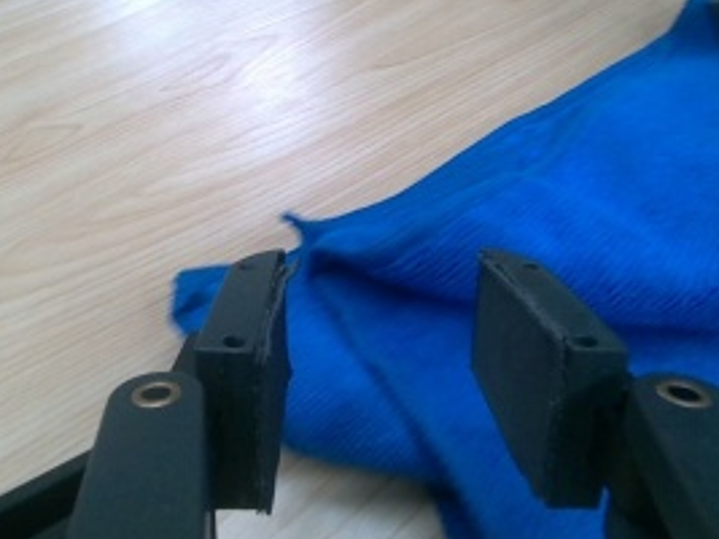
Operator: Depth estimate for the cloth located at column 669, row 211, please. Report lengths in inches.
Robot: 7.3 in.
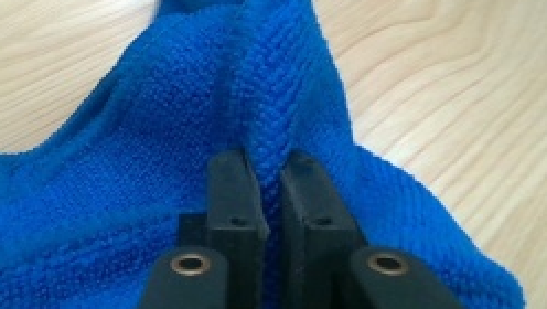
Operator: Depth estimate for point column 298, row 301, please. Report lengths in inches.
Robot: 3.2 in.
